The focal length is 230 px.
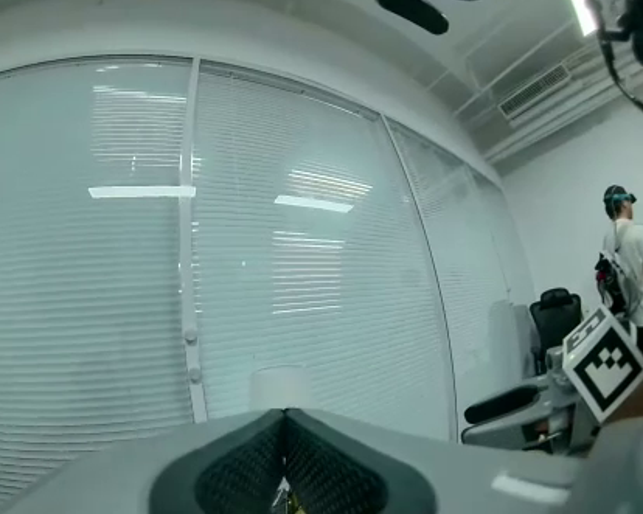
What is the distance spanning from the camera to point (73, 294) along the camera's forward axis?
1.231ft

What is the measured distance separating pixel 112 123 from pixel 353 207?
0.937 meters

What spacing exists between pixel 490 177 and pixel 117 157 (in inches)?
127.23

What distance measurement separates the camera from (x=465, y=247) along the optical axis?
56.82 inches

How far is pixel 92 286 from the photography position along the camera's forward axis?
16.06 inches

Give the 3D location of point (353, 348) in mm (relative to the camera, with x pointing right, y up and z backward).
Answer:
(112, -301, -741)

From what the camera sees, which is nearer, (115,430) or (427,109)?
(115,430)

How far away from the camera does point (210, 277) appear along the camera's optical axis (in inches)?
22.82

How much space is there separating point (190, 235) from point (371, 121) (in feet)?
4.191

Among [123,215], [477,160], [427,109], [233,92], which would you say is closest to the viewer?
[123,215]

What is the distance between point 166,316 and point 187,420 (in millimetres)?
269

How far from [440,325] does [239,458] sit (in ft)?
3.872

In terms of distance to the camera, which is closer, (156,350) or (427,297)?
(156,350)

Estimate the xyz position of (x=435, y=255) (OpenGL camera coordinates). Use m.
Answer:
(0.591, 0.020, -1.191)

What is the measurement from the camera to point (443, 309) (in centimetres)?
108.5

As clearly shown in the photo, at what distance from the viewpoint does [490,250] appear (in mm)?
1716

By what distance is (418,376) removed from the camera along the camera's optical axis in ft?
2.847

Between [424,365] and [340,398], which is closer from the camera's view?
[340,398]

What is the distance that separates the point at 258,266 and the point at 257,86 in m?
0.894

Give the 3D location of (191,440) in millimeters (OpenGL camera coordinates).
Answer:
(-42, -60, -55)

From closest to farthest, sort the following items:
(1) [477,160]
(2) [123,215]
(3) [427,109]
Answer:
(2) [123,215] → (3) [427,109] → (1) [477,160]

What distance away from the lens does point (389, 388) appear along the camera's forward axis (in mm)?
766

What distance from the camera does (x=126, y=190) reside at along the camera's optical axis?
530 millimetres
